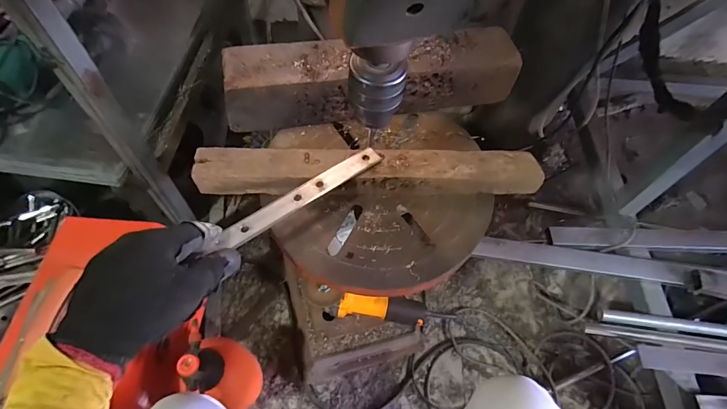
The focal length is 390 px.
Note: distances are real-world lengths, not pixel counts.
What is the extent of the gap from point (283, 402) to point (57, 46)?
32.17 inches

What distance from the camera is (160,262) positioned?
0.359m

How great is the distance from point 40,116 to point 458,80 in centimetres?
88.7

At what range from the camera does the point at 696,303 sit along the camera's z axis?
3.720 feet

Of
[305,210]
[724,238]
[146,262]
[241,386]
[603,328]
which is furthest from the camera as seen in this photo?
[724,238]

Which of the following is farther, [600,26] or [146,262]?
[600,26]

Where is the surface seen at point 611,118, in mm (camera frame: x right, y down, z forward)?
(937, -326, 1480)

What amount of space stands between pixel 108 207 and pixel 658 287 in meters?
1.486

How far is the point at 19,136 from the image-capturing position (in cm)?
83.3

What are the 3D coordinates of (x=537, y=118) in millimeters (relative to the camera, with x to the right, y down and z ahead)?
(533, -265, 1202)

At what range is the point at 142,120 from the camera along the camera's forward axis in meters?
0.814

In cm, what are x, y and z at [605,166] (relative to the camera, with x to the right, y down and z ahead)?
(67.9, -10.8, 109.9)

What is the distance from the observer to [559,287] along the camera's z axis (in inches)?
43.90

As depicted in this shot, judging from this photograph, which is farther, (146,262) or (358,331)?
(358,331)

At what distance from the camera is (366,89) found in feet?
1.253

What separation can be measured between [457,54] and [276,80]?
0.830 ft

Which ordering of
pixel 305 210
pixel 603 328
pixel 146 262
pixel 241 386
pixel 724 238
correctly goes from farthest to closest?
pixel 724 238 → pixel 603 328 → pixel 241 386 → pixel 305 210 → pixel 146 262

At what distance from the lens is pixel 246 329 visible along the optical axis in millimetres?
1010

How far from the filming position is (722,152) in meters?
1.289

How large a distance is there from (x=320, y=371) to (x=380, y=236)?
56.1 cm

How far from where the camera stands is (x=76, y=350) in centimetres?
28.9

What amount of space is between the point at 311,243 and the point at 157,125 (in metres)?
0.580

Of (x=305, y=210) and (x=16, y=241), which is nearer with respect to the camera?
(x=305, y=210)
